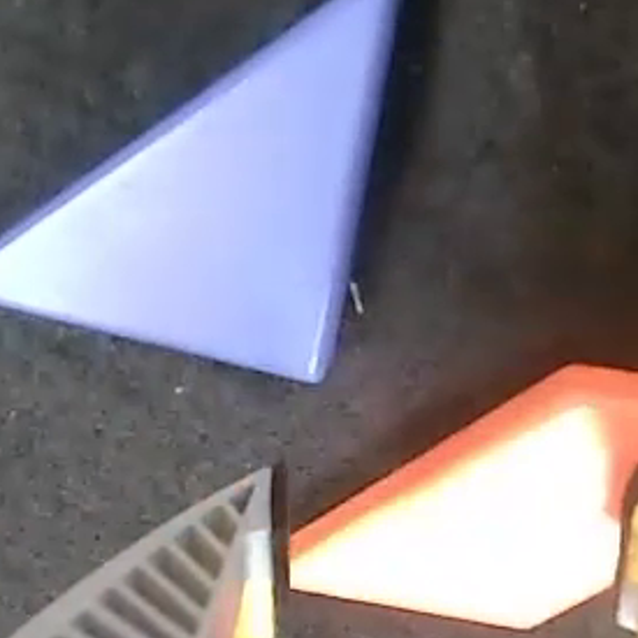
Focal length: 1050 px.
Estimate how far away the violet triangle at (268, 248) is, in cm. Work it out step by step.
True span: about 3.4 cm
Endpoints: (172, 115), (338, 345)
Apparent span = sqrt((338 - 172)^2 + (345 - 115)^2) = 284 px
Depth = focal length * true span / apparent span = 1050 * 3.4 / 284 = 12.6 cm
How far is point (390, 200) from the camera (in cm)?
12.4
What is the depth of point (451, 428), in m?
0.135
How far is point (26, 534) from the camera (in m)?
0.159
